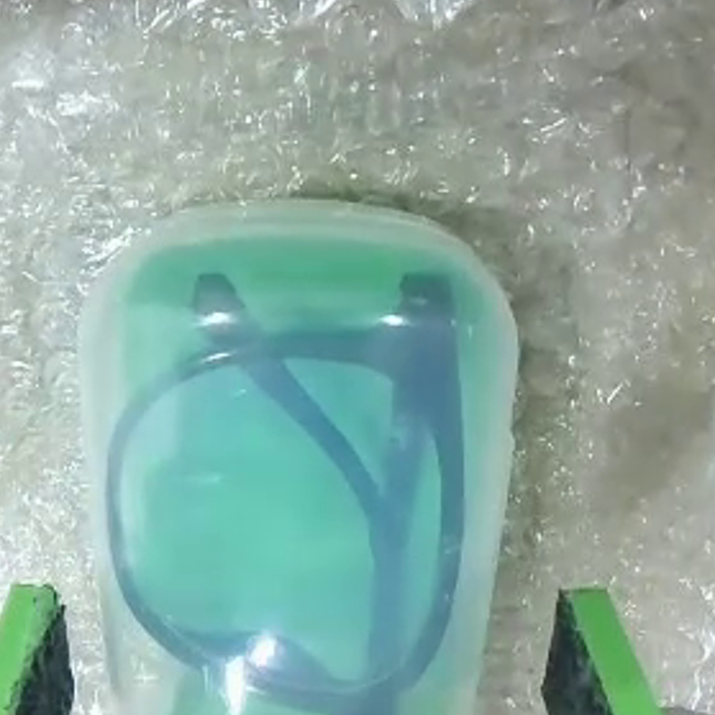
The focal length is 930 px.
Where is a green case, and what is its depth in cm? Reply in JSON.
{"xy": [290, 524], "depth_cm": 12.7}
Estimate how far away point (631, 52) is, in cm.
12.6
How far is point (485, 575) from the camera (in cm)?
13.5
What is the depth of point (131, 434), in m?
0.13
